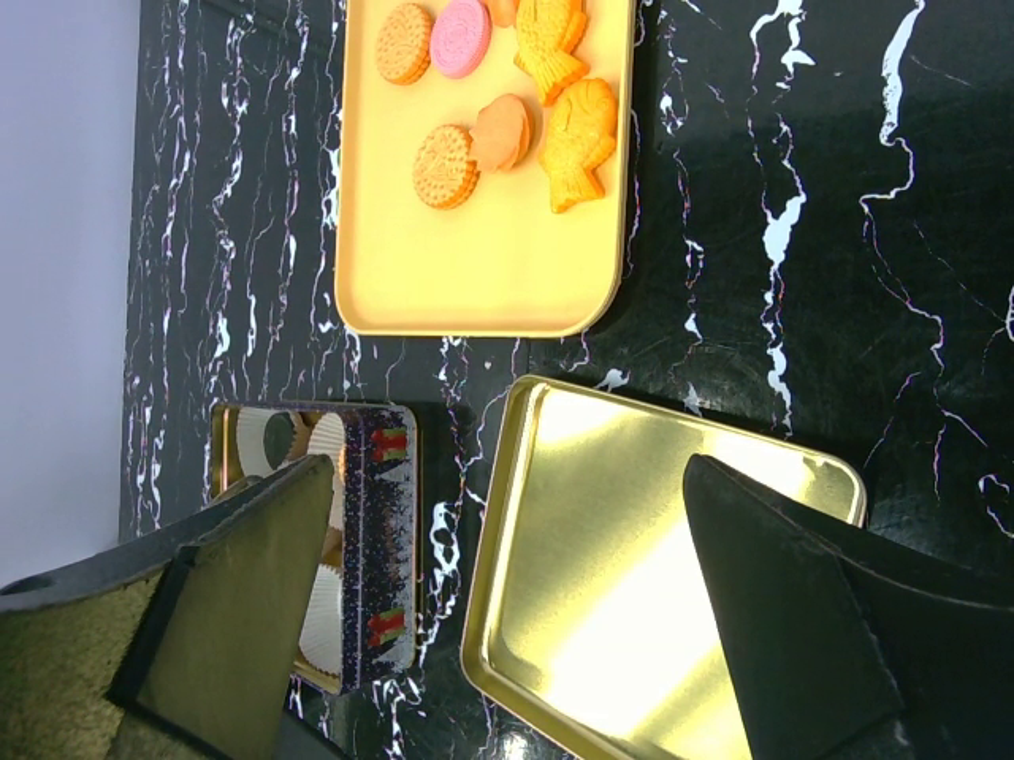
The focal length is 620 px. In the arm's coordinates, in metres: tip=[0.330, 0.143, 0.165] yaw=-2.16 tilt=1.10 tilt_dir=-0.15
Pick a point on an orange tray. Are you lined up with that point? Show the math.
Orange tray: at (498, 265)
Where the gripper would land if it went straight down: (734, 448)
Gap right in the image ~ -0.128 m
Gap up in the image ~ 0.101 m
Image right, in the arm's axes = (cos(yaw), sin(yaw)) = (cos(-2.16), sin(-2.16)) = (-0.556, -0.831)
Image up, in the arm's axes = (-sin(yaw), cos(yaw)) = (0.831, -0.556)
Move = gap right * image right + gap up * image up = -0.128 * (-0.556, -0.831) + 0.101 * (0.831, -0.556) = (0.155, 0.050) m
New position = tip + move = (0.330, 0.143) + (0.155, 0.050) = (0.485, 0.193) m
Length of the move = sqrt(0.155**2 + 0.050**2) = 0.163 m
Lined up (within 0.02 m)? 0.163 >= 0.02, so no
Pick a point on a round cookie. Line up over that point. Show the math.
Round cookie: at (460, 43)
Where the gripper would land if it went straight down: (734, 448)
Gap right in the image ~ -0.143 m
Gap up in the image ~ 0.233 m
Image right, in the arm's axes = (cos(yaw), sin(yaw)) = (cos(-2.16), sin(-2.16)) = (-0.556, -0.831)
Image up, in the arm's axes = (-sin(yaw), cos(yaw)) = (0.831, -0.556)
Move = gap right * image right + gap up * image up = -0.143 * (-0.556, -0.831) + 0.233 * (0.831, -0.556) = (0.273, -0.011) m
New position = tip + move = (0.330, 0.143) + (0.273, -0.011) = (0.603, 0.132) m
Length of the move = sqrt(0.273**2 + (-0.011)**2) = 0.273 m
Lined up already (within 0.02 m)? 0.273 >= 0.02, so no
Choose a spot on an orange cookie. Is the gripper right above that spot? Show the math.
Orange cookie: at (446, 174)
Where the gripper would land if it went straight down: (734, 448)
Gap right in the image ~ -0.156 m
Gap up in the image ~ 0.157 m
Image right, in the arm's axes = (cos(yaw), sin(yaw)) = (cos(-2.16), sin(-2.16)) = (-0.556, -0.831)
Image up, in the arm's axes = (-sin(yaw), cos(yaw)) = (0.831, -0.556)
Move = gap right * image right + gap up * image up = -0.156 * (-0.556, -0.831) + 0.157 * (0.831, -0.556) = (0.217, 0.042) m
New position = tip + move = (0.330, 0.143) + (0.217, 0.042) = (0.547, 0.185) m
Length of the move = sqrt(0.217**2 + 0.042**2) = 0.221 m
Lined up (within 0.02 m)? 0.221 >= 0.02, so no
